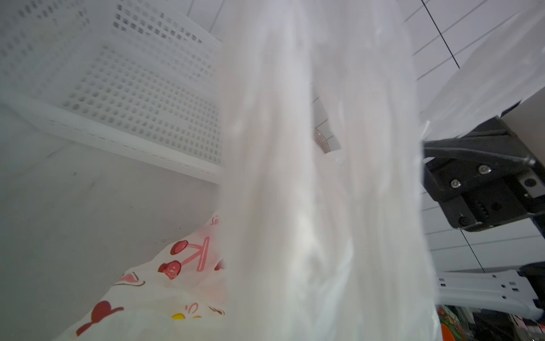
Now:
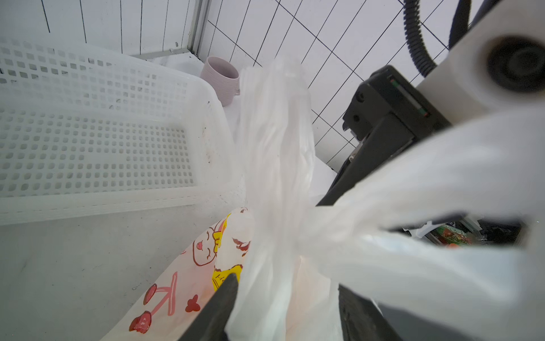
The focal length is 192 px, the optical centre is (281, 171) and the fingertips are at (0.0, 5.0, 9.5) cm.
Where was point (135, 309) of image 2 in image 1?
[163, 256]
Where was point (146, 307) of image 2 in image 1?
[175, 257]
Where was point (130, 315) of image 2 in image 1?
[159, 259]
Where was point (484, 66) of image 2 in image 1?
out of view
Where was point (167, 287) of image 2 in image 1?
[199, 246]
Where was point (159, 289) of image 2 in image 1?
[191, 245]
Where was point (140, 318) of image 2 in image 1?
[169, 265]
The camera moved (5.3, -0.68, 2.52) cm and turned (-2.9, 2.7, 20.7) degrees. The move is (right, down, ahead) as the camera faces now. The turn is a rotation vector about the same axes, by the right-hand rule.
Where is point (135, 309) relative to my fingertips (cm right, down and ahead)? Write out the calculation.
Match in image 1: (163, 256)
Lens distortion: small
Without the rotation = (163, 256) rotated by (2.9, -2.7, -20.7) degrees = (190, 284)
Shift in x = 190 - 135 = 55 px
Pixels from centre = 190 - 281 = -91 px
Depth = (focal length × move right - pixels from centre × move ahead) / shift = (192 × 5.3 - (-91) × 2.52) / 55 = (1017.6 - (-229.32)) / 55 = 1246.92 / 55 = 22.7 cm
Right of the camera ≈ -17.4 cm
Down from the camera ≈ 15.3 cm
From the fingertips = (right, down, depth) - fingertips = (-17.4, 15.3, 22.7) - (0.0, 5.0, 9.5) = (-17.4, 10.3, 13.2) cm
Between the fingers? no
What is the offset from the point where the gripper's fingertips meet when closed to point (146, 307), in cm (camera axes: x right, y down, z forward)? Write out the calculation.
Match in image 1: (175, 257)
Lens distortion: small
Without the rotation = (175, 257) rotated by (2.9, -2.7, -20.7) degrees = (202, 281)
Shift in x = 202 - 146 = 56 px
Pixels from centre = 202 - 281 = -79 px
Depth = (focal length × move right - pixels from centre × move ahead) / shift = (192 × 5.3 - (-79) × 2.52) / 56 = (1017.6 - (-199.08)) / 56 = 1216.68 / 56 = 21.7 cm
Right of the camera ≈ -15.5 cm
Down from the camera ≈ 14.4 cm
From the fingertips = (right, down, depth) - fingertips = (-15.5, 14.4, 21.7) - (0.0, 5.0, 9.5) = (-15.5, 9.4, 12.2) cm
Between the fingers? no
